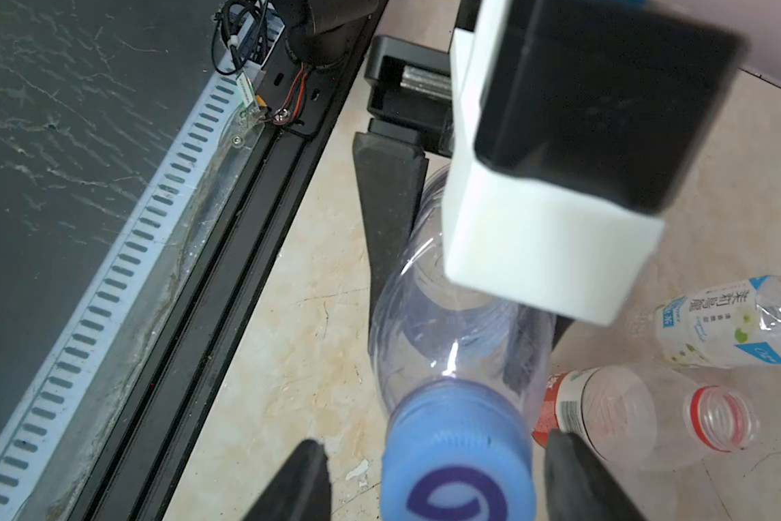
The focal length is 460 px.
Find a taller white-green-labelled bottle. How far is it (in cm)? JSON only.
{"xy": [760, 321], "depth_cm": 32.9}
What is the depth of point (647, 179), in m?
0.062
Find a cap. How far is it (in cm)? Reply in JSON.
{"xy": [456, 460], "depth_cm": 7.6}
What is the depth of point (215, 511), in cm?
36.1
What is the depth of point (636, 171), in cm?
6.2
